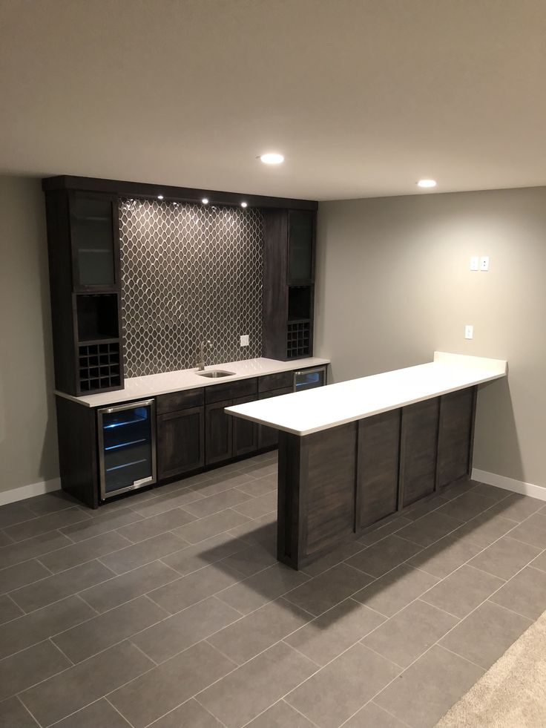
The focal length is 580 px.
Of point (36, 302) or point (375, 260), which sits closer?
point (36, 302)

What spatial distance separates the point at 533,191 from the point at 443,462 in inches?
79.0

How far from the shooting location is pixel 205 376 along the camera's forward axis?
16.1 ft

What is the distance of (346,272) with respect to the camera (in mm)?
5219

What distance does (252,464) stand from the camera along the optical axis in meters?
4.88

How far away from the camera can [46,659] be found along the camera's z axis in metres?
2.54

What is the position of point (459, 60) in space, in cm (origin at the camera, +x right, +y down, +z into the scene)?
(47, -77, 148)

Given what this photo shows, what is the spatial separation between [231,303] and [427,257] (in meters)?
1.75

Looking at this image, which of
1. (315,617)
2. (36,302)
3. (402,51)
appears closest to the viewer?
(402,51)

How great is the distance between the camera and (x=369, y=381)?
4.07 metres

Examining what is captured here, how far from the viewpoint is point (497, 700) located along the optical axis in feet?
7.64

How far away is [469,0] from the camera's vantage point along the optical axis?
3.71ft

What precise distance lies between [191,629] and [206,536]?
3.00 feet

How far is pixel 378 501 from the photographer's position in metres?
3.74

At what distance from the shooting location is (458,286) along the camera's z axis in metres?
4.49

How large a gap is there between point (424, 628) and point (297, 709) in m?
0.81

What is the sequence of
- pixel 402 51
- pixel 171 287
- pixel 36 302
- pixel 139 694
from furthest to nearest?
1. pixel 171 287
2. pixel 36 302
3. pixel 139 694
4. pixel 402 51

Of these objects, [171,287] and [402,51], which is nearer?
[402,51]

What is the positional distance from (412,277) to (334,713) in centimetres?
337

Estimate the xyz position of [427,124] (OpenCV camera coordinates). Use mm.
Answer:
(579, -897, 2176)

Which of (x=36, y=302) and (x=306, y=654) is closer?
(x=306, y=654)

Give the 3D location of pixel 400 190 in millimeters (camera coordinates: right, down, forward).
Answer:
(952, -1292, 4328)

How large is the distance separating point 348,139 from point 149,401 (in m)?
2.40
